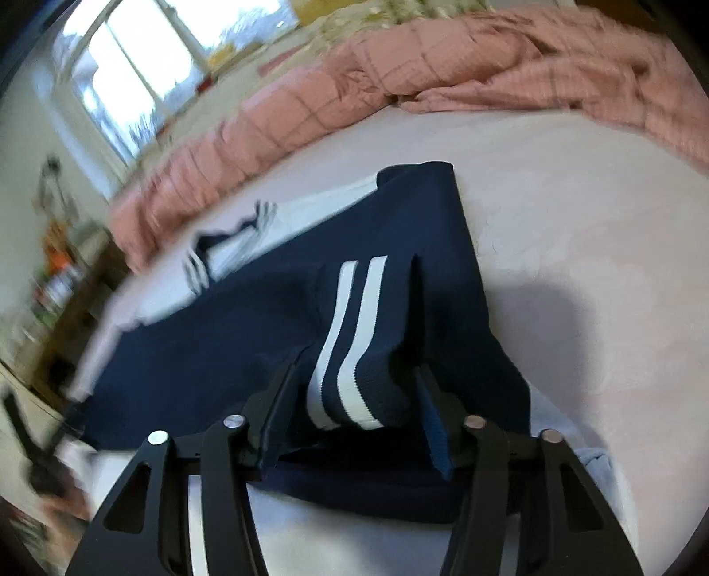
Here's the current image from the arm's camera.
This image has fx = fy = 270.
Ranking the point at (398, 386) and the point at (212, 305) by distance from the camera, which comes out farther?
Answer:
When the point at (398, 386) and the point at (212, 305) are compared by camera distance, the farther is the point at (212, 305).
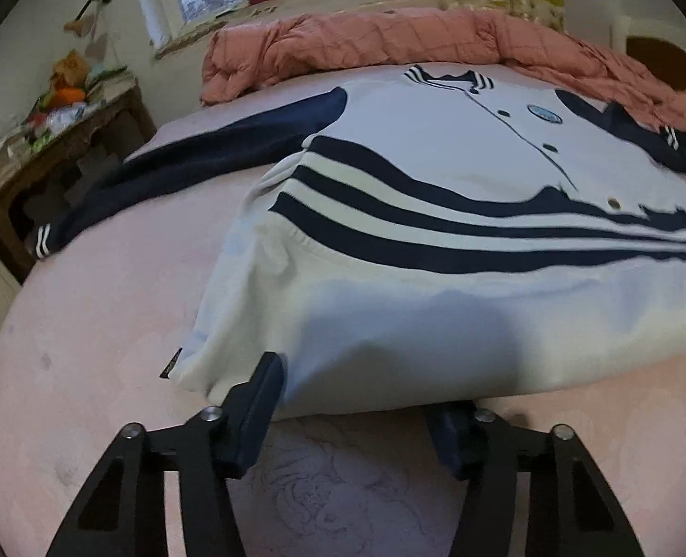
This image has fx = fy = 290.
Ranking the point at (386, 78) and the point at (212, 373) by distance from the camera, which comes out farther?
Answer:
When the point at (386, 78) and the point at (212, 373) are compared by camera distance, the farther is the point at (386, 78).
